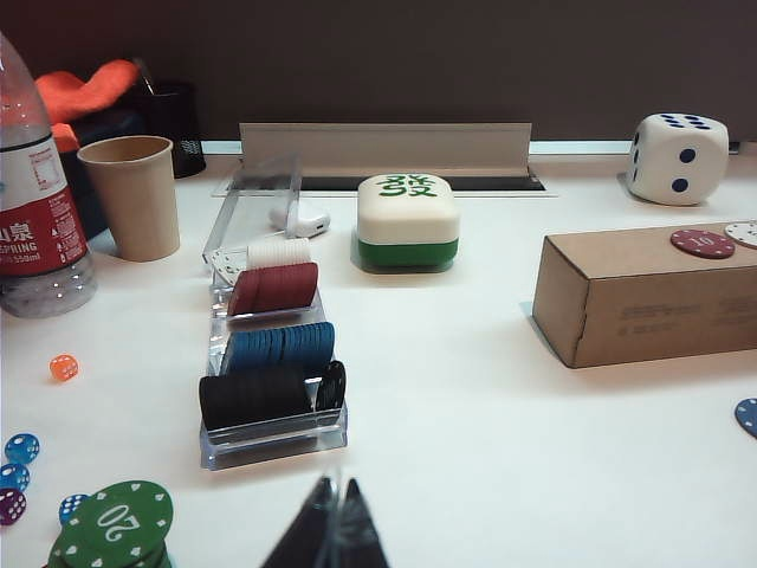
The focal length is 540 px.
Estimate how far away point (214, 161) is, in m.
0.72
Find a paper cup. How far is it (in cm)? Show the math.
Location: (131, 195)
Edges: (124, 136), (133, 261)
Size in the image = √((133 − 124)² + (261 − 136)²) = 125 px
Real size ≈ 10.9 cm
Depth = focal length × real size ÷ size in the image = 540 × 10.9 ÷ 125 = 47.1 cm
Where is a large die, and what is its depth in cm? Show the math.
Location: (677, 156)
Edges: (672, 204), (684, 114)
Size in the image = √((684 − 672)² + (204 − 114)²) = 91 px
Real size ≈ 9.8 cm
Depth = focal length × real size ÷ size in the image = 540 × 9.8 ÷ 91 = 58.2 cm
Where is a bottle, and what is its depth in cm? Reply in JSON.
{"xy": [36, 225], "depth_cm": 37.0}
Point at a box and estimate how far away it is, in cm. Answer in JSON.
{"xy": [645, 297], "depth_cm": 33.3}
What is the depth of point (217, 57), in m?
0.66
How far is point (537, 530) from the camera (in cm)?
25.2
